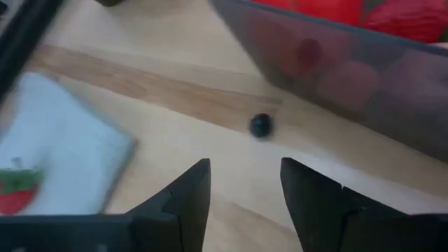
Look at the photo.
Aligning the TCP with the tiny dark berry requires a shift to the right.
The tiny dark berry is at a depth of 15.1 cm.
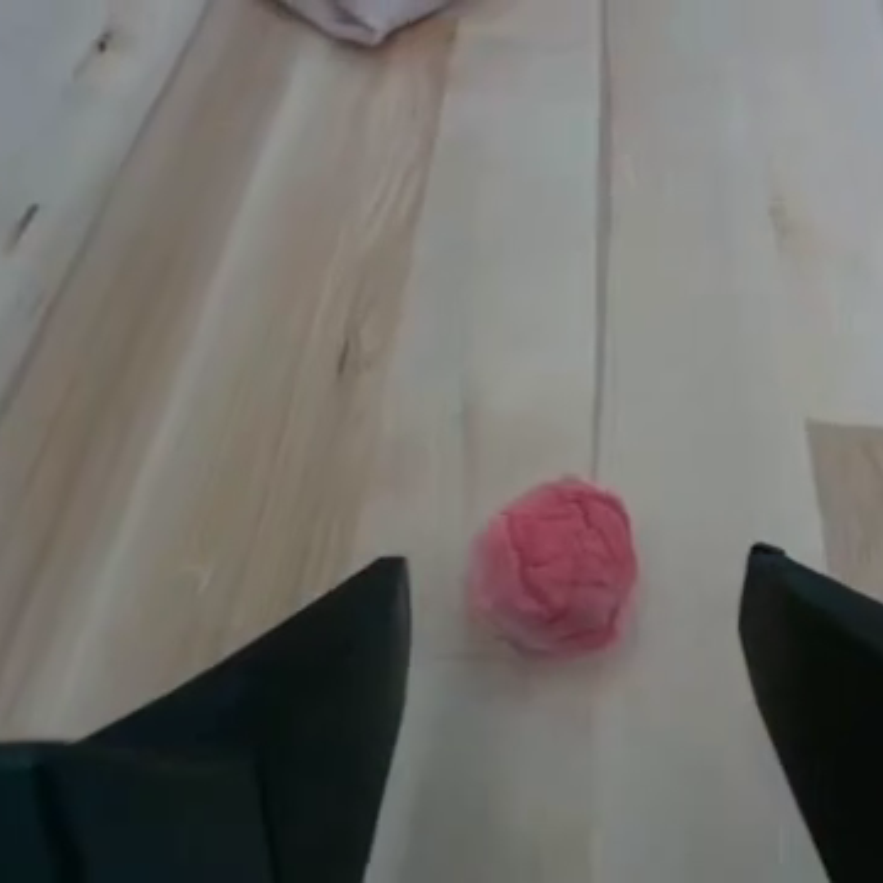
The pink berry is at a depth of 12.9 cm.
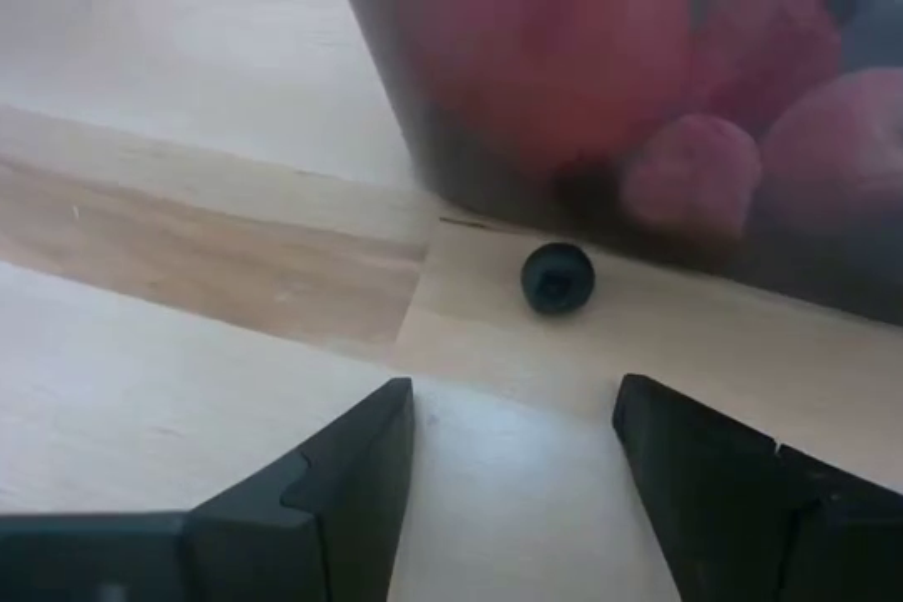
The small dark berry is at a depth of 10.9 cm.
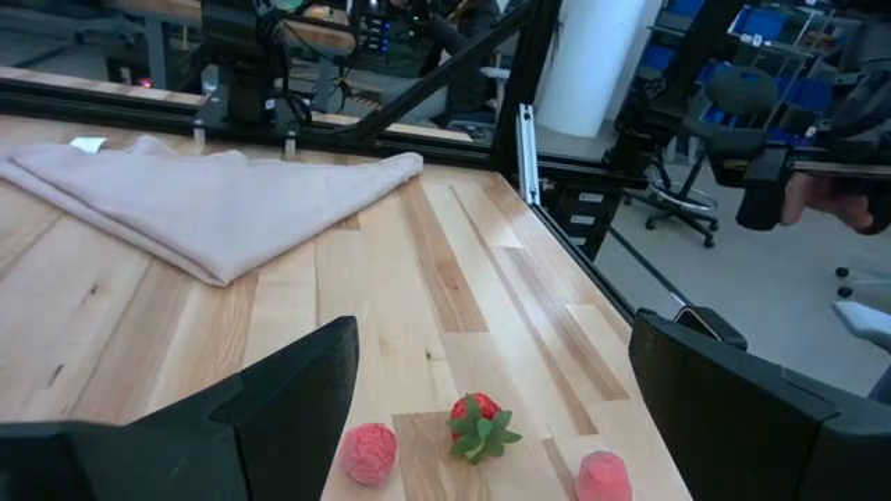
The pink berry is at a depth of 22.4 cm.
